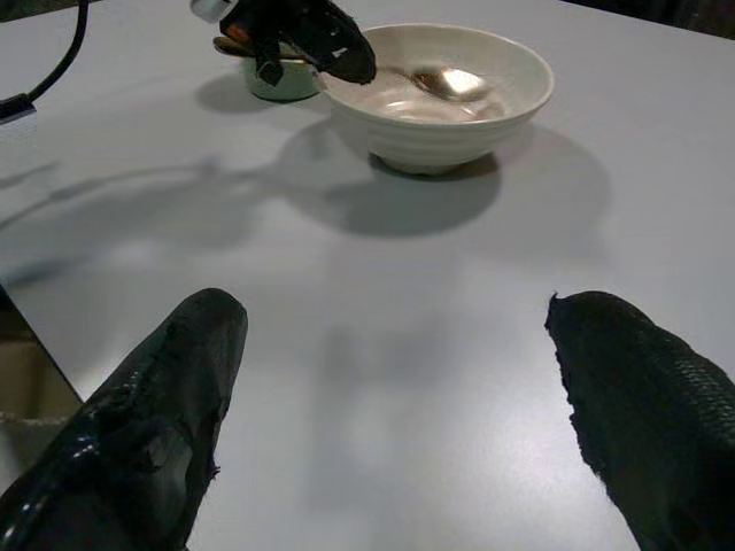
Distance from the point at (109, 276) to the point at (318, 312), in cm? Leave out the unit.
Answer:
12.6
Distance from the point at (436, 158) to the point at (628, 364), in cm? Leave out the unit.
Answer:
23.6
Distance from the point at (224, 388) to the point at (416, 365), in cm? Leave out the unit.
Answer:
14.4
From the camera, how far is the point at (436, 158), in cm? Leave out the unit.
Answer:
29.2
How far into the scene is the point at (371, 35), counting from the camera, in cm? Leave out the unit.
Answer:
34.1
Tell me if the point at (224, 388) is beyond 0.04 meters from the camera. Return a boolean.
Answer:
True
